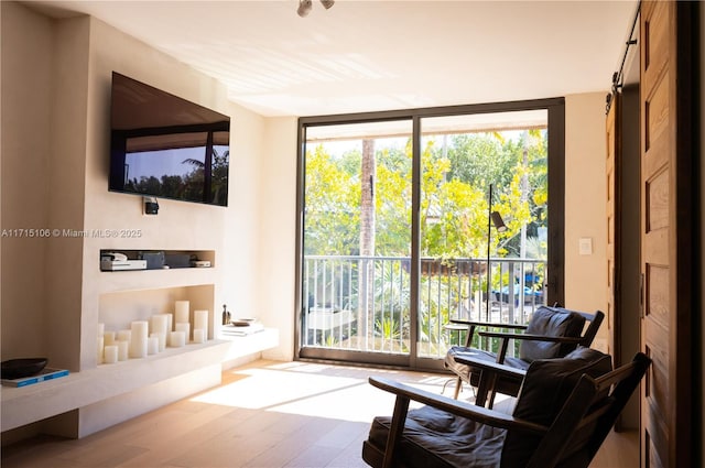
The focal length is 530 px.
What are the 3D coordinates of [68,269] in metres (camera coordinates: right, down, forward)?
(-1.62, 0.20, 3.02)

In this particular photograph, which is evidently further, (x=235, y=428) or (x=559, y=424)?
(x=235, y=428)

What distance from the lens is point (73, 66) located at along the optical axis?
10.0ft

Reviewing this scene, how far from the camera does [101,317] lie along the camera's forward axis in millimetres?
3379

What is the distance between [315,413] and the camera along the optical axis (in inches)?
139

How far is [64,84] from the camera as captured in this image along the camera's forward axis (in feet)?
10.1

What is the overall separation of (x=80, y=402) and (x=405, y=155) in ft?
11.4

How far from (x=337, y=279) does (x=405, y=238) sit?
2.83ft

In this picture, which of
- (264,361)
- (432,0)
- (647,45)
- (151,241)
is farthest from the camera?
(264,361)

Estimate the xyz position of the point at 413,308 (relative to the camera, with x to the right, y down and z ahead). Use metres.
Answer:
(0.56, 0.68, 4.82)

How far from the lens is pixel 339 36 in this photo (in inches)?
127

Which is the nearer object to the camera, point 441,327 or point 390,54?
point 390,54

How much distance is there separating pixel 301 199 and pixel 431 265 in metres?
1.42

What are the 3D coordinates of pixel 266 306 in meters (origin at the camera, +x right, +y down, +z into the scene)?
(-0.86, 0.72, 5.25)

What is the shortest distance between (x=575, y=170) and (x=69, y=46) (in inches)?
146

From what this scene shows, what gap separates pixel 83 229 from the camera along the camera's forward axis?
9.84ft

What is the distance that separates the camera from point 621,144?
10.7 feet

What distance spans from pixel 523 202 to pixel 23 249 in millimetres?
3803

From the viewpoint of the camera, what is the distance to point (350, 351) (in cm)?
512

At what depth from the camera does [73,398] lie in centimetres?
275

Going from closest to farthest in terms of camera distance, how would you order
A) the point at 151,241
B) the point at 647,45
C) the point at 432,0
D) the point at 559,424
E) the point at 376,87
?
the point at 559,424 → the point at 647,45 → the point at 432,0 → the point at 151,241 → the point at 376,87

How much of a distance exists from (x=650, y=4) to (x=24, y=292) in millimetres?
3304

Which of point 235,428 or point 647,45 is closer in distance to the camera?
point 647,45
